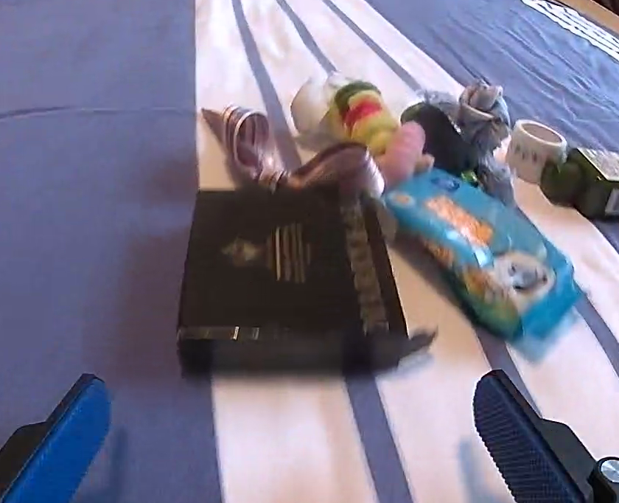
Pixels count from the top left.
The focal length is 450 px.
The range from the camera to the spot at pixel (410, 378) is 5.6 in.
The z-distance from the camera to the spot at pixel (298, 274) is 5.7 in.
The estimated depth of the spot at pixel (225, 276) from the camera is 5.6 in.
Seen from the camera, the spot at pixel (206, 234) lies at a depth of 6.1 in.
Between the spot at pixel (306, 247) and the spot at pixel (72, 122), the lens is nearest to the spot at pixel (306, 247).
